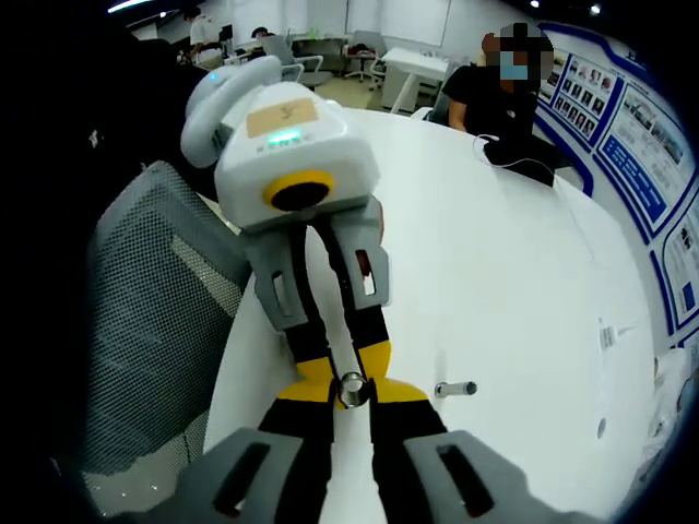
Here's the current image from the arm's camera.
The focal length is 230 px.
Need depth of pixel 331,328 from the camera. Report lengths in cm. A rough figure will do.
Answer: 22cm.
What's the distance from my viewpoint to pixel 274,236 in cm? A rough figure will do.
Answer: 12cm.
Find out if pixel 259,349 is farther than 40cm from the camera
Answer: No.
I'm wondering how far pixel 166,202 is from pixel 274,236. Report lengths in cm. A rough figure will do.
Answer: 14cm.
What is the distance between pixel 262,258 and pixel 259,349, measured point to point in cm? A rough figure will do.
Answer: 13cm.
please estimate depth for pixel 262,258
Report lengths in cm. A rough figure will do.
Answer: 12cm.
What distance is there between pixel 331,328 and pixel 450,350 in cm? A rough figure will do.
Answer: 13cm.
